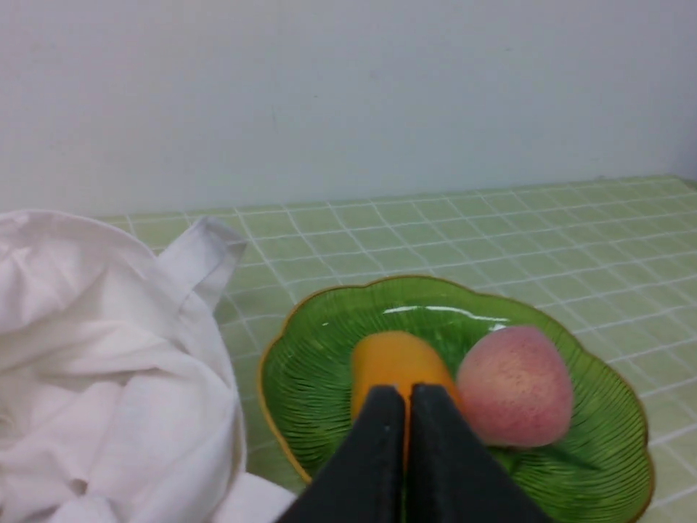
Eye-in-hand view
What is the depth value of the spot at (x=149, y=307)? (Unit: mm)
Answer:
363 mm
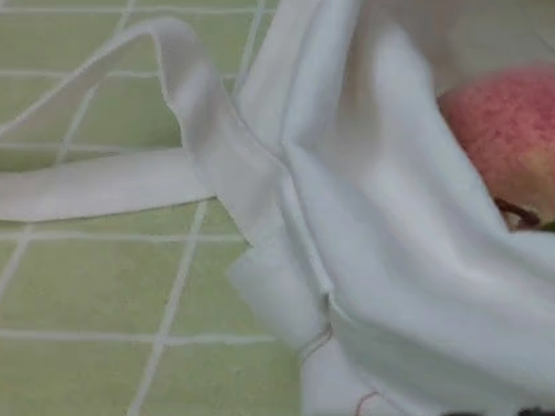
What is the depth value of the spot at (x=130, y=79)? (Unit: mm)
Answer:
397 mm
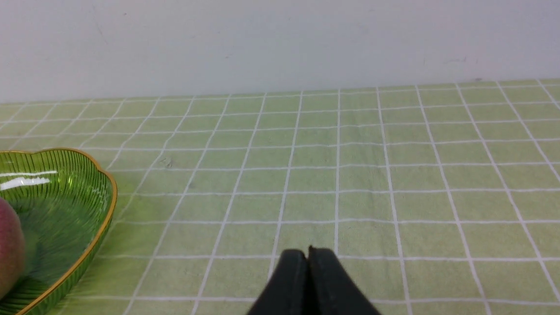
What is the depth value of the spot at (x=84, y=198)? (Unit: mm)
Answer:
411 mm
